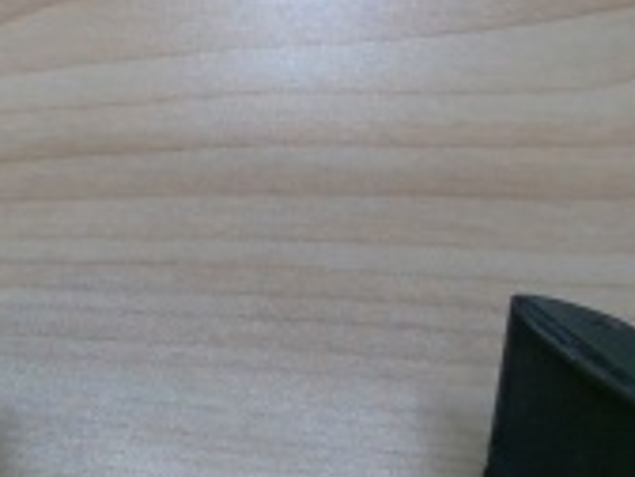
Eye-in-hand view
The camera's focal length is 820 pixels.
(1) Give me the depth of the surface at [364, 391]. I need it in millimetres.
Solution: ~114 millimetres
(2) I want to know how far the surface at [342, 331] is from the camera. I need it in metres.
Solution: ~0.119 metres
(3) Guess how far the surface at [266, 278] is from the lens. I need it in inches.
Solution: ~4.8 inches
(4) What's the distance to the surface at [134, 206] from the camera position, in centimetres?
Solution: ~12.5 centimetres
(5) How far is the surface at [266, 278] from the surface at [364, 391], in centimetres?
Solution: ~2.2 centimetres
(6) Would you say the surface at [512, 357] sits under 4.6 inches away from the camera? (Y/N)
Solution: Y
